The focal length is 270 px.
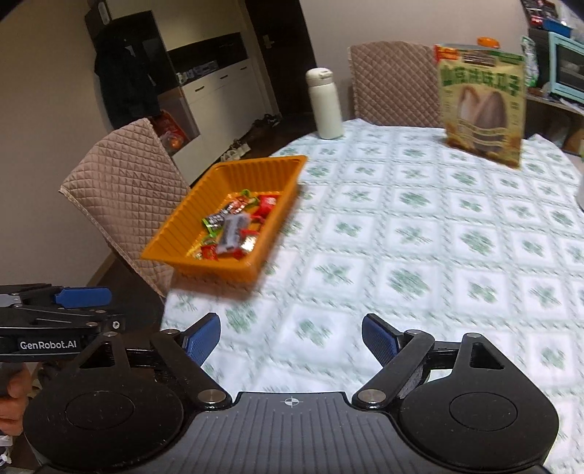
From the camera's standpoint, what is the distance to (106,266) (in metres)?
1.868

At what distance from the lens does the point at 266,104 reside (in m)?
2.959

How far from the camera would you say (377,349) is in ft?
0.367

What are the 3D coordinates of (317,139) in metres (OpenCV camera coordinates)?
(0.066, -0.295, 0.673)

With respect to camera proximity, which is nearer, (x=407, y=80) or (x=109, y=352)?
(x=109, y=352)

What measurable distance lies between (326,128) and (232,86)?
7.617ft

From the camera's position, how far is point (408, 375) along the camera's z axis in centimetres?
6.4

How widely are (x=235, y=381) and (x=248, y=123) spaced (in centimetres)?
294.7

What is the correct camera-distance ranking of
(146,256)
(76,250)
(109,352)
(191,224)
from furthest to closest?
(76,250) → (191,224) → (146,256) → (109,352)

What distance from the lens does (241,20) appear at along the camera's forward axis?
7.237 ft

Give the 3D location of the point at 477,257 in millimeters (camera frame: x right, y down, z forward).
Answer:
(255, 7, 312)

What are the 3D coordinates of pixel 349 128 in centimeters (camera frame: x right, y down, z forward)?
(15.7, -34.0, 68.5)

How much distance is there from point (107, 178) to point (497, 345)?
3.462 feet

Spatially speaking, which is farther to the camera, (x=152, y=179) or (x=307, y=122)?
(x=307, y=122)

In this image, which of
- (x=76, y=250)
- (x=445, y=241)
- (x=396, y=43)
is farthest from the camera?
(x=76, y=250)

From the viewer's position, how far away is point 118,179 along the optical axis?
0.785 metres

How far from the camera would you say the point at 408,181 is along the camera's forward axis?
46.1 centimetres

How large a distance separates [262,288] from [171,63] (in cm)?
224.6

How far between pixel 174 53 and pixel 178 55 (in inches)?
2.85

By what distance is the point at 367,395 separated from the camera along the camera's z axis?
5.7 centimetres

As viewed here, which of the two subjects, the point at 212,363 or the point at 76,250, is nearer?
the point at 212,363

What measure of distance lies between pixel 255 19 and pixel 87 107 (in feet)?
6.939

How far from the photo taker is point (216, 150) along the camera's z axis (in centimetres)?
238.8
